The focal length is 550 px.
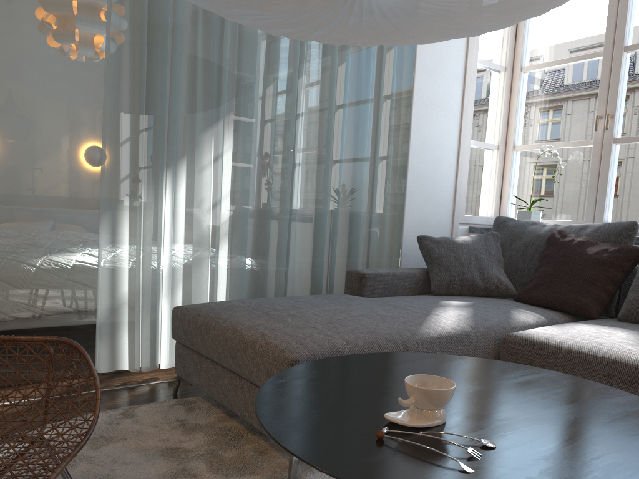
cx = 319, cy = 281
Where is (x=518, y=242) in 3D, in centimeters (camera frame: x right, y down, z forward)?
(111, -22, 308)

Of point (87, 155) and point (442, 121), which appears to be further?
point (442, 121)

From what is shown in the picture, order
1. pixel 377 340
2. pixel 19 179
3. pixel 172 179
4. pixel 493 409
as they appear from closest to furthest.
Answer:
pixel 493 409 < pixel 377 340 < pixel 19 179 < pixel 172 179

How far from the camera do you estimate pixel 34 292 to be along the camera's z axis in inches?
88.4

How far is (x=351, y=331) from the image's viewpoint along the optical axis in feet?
6.29

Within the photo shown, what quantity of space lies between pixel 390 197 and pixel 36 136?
6.34 ft

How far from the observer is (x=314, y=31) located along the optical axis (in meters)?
1.87

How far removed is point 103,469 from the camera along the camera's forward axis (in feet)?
5.58

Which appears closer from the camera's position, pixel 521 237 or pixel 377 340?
pixel 377 340

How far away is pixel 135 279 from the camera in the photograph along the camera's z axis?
2.48m

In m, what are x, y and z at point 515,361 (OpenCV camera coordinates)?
(0.76, 0.31, 2.14)

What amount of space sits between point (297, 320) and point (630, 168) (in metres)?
63.1

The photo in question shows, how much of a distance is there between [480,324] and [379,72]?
5.51 ft

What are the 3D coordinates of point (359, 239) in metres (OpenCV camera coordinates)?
(0.24, -0.24, 3.23)

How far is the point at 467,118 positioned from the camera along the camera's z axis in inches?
143

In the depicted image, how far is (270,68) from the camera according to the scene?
2.75 metres

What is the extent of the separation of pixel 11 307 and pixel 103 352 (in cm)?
42

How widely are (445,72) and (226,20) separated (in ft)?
5.00

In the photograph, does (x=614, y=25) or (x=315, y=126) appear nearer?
(x=315, y=126)

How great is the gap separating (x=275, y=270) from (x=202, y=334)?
0.86 m

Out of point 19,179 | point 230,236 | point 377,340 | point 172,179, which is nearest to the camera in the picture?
point 377,340

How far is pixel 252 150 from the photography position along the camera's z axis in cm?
274

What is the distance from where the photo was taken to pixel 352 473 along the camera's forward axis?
2.53 ft
